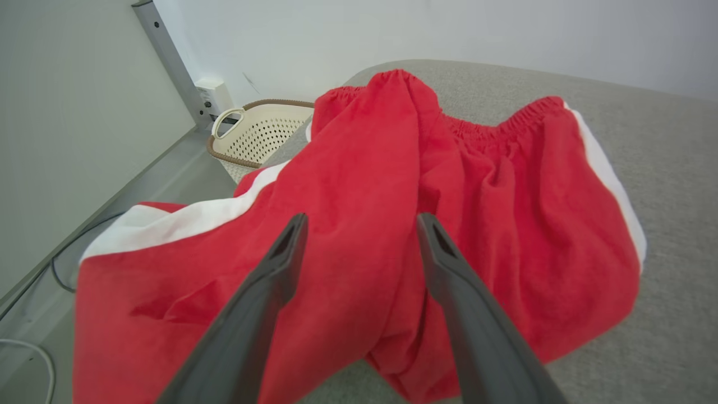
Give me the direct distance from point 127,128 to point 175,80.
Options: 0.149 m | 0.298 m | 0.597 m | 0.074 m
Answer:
0.149 m
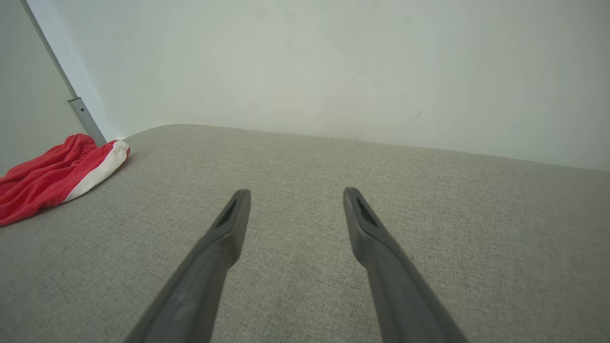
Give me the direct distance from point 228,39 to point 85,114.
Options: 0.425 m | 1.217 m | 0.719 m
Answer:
0.719 m
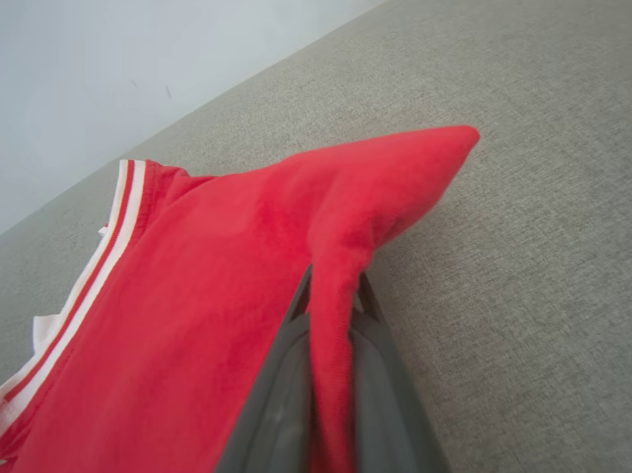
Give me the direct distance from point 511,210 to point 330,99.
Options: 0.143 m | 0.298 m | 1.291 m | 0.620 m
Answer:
0.143 m
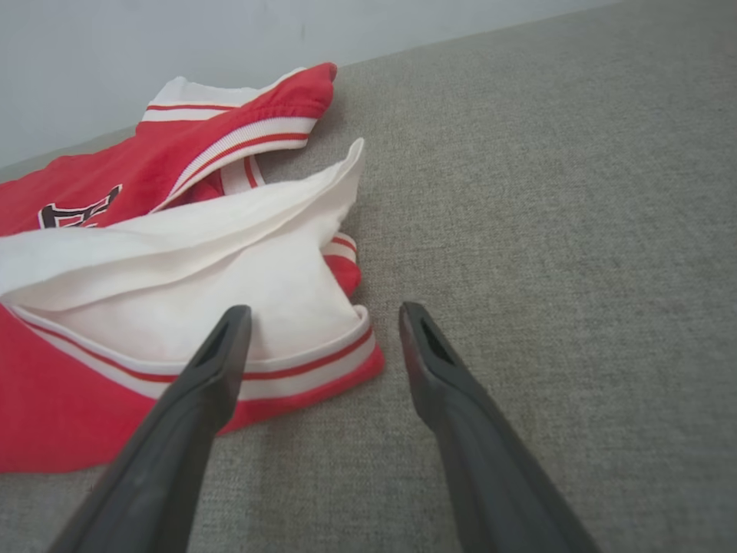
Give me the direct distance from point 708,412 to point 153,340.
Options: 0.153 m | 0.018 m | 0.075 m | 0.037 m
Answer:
0.153 m
